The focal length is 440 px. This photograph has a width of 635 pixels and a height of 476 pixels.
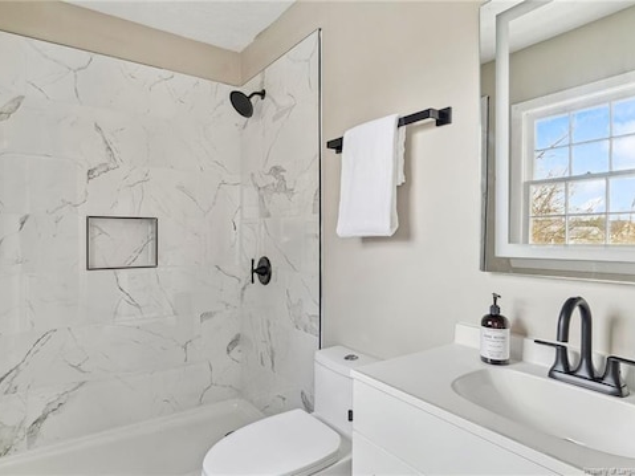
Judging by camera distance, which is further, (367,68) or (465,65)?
(367,68)

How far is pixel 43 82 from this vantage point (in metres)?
1.98

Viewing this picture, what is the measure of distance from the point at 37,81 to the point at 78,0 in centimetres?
44

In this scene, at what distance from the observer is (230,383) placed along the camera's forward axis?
2.52 meters

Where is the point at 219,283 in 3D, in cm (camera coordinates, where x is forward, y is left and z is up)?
(246, 56, -26)

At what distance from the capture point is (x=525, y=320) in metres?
1.19

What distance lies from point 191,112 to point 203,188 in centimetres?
42

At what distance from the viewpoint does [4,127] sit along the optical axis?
1887 mm

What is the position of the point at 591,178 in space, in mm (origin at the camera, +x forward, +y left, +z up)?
(1083, -661, 144)

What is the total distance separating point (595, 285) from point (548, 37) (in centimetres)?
65

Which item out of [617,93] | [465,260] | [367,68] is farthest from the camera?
[367,68]

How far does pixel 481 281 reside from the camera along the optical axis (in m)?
1.29

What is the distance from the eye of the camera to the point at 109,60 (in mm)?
2145

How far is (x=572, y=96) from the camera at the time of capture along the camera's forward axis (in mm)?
1123

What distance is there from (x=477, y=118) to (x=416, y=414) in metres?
0.86

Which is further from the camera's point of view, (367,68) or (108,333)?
(108,333)

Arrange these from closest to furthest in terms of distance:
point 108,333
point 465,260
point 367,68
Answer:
point 465,260, point 367,68, point 108,333

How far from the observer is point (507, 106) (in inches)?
49.1

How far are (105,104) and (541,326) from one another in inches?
82.3

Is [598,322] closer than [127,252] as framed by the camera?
Yes

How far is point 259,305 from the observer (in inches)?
94.0

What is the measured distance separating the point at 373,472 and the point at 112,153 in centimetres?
187

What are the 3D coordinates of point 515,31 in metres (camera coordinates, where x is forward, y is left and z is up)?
(1.24, -0.55, 0.57)
